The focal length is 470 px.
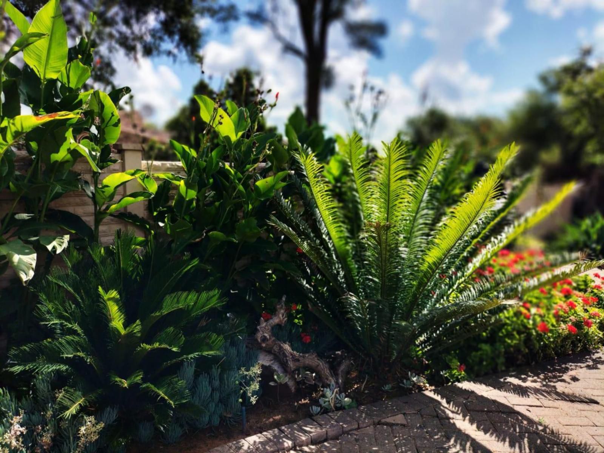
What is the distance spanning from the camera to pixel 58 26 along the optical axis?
3.50 m

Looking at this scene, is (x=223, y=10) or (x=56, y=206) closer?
(x=56, y=206)

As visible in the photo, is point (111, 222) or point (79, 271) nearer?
point (79, 271)

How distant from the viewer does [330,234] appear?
14.0 feet

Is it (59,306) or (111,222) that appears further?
(111,222)

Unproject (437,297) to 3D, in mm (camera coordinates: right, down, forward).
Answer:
(1249, 657, 4367)

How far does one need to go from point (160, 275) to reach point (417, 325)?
6.66 feet

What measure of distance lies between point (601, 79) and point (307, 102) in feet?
26.1

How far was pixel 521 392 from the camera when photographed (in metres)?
4.04

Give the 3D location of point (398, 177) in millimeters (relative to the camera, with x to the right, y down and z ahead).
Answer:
(852, -430, 4195)

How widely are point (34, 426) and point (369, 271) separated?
9.19 feet

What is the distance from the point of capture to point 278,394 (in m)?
3.85

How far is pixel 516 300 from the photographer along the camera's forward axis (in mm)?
3469

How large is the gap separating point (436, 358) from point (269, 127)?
421 cm

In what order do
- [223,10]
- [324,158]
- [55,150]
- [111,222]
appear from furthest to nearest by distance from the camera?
[223,10], [324,158], [111,222], [55,150]

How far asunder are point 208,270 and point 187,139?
5.64 m

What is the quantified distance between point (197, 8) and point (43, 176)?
5.48 m

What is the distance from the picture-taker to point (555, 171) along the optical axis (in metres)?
26.9

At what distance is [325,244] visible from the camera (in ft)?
14.8

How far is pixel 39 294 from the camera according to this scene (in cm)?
308

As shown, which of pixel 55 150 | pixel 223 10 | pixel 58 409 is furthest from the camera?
pixel 223 10

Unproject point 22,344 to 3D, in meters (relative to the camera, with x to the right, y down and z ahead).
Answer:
(-2.06, 0.86, 3.48)

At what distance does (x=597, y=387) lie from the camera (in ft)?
13.8
